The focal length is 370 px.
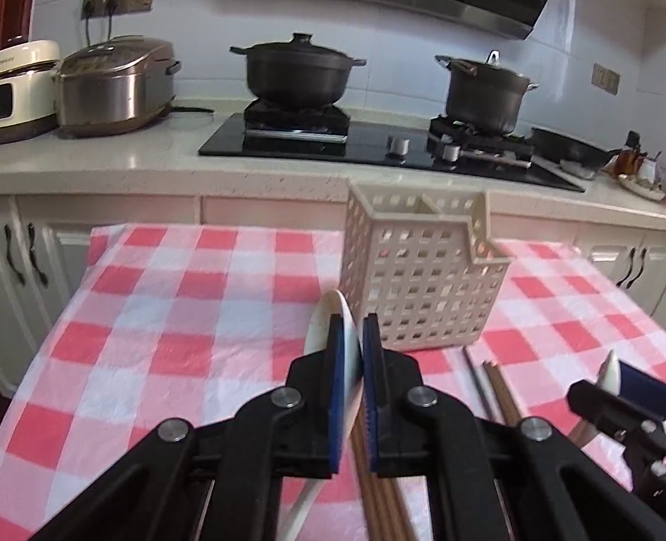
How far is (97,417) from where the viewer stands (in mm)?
237

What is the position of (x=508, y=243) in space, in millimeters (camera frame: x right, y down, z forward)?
(316, -45, 610)

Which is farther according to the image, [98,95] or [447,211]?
[98,95]

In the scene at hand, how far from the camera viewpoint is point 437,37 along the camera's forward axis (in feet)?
3.032

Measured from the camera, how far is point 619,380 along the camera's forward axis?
0.484ft

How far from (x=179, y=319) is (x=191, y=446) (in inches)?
12.56

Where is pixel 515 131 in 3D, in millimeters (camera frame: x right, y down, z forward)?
(647, -484, 1116)

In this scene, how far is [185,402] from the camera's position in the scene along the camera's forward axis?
10.68 inches

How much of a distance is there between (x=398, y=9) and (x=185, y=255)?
0.930 meters

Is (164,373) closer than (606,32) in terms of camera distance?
Yes

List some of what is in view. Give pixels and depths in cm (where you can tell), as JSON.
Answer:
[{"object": "rice cooker", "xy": [114, 85], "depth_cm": 57.2}, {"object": "white spoon", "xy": [322, 320]}, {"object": "kitchen counter", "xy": [57, 160], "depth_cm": 48.9}, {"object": "cream perforated basket", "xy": [418, 277], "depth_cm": 30.2}, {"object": "red-and-white checked tablecloth", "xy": [164, 320], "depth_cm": 35.2}, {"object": "pan", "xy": [570, 146], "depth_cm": 92.9}]

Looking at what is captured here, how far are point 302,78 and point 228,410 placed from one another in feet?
1.975

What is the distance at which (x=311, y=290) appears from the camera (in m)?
0.431

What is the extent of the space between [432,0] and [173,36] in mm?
750

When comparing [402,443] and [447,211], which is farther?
[447,211]

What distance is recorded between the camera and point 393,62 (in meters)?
0.959

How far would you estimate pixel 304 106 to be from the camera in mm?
681

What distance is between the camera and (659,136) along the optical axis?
0.975m
